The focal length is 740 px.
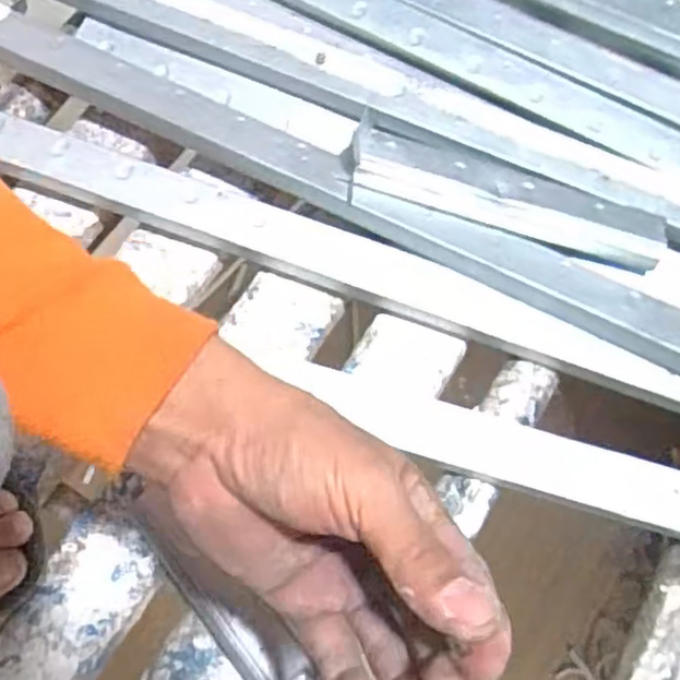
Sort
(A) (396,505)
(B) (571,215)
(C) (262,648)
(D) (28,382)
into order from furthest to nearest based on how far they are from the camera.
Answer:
(B) (571,215) > (C) (262,648) > (D) (28,382) > (A) (396,505)

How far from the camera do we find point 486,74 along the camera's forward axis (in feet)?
1.90

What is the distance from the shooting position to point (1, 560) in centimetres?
45.2

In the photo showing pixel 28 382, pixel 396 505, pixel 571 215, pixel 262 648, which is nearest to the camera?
pixel 396 505

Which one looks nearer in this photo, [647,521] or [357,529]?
[357,529]

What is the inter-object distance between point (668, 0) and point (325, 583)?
52.9 centimetres

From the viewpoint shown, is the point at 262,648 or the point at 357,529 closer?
the point at 357,529

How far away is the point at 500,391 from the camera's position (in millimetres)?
530

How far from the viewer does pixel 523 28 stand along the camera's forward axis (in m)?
0.60

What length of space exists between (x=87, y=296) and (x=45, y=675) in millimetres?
297

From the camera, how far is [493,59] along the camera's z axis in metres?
0.58

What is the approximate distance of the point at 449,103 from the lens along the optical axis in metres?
0.55

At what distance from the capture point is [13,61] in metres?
0.55

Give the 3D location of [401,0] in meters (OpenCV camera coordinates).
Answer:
(0.049, -0.271, 0.594)

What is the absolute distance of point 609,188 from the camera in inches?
20.92

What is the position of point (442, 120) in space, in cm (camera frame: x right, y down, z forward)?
(7.5, -16.0, 54.3)

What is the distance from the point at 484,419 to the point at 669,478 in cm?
12.5

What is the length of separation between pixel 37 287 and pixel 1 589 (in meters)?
0.26

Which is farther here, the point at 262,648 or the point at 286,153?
the point at 286,153

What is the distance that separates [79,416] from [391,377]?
281 mm

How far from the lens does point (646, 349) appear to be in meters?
0.51

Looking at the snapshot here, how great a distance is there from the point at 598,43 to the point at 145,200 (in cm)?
37.8

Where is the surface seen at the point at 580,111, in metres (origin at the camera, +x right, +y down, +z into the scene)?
(0.183, -0.174, 0.566)
